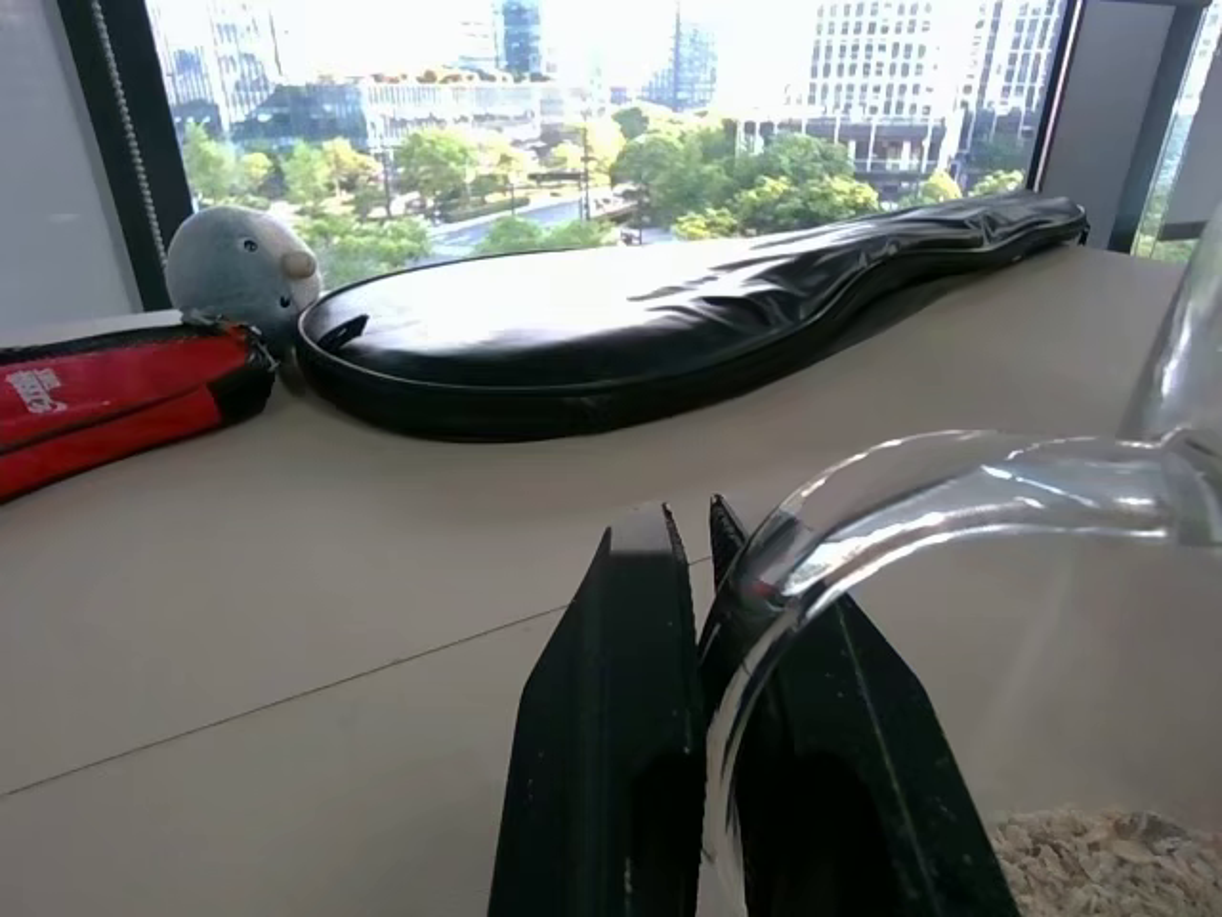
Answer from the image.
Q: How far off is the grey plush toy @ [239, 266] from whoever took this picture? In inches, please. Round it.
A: 13
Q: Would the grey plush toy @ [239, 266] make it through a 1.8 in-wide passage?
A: Nope.
